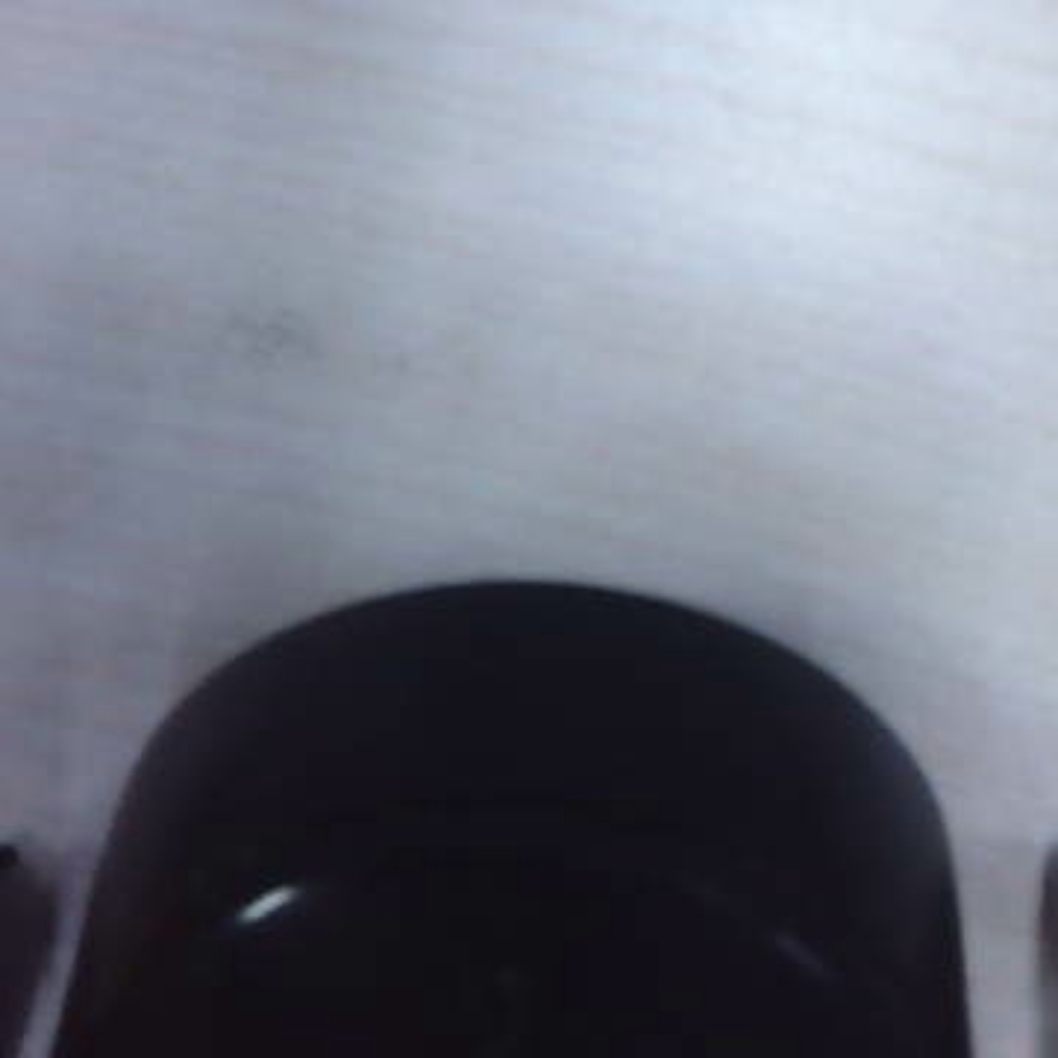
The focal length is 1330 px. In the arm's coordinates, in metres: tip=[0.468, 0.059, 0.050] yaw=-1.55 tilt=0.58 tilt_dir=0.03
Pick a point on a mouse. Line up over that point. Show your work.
Mouse: pixel (506, 827)
Where the gripper would land: (550, 868)
Offset right in the image ≈ 0.000 m
Offset up in the image ≈ 0.010 m
Image right, in the arm's axes = (cos(yaw), sin(yaw)) = (cos(-1.55), sin(-1.55)) = (0.021, -1.000)
Image up, in the arm's axes = (-sin(yaw), cos(yaw)) = (1.000, 0.021)
Move = offset right × image right + offset up × image up = 0.000 × (0.021, -1.000) + 0.010 × (1.000, 0.021) = (0.010, 0.000) m
New position = tip + move = (0.468, 0.059) + (0.010, 0.000) = (0.478, 0.059) m
Length of the move = √(0.010² + 0.000²) = 0.010 m
Lined up before the move (within 0.02 m)? 0.010 < 0.02, so yes
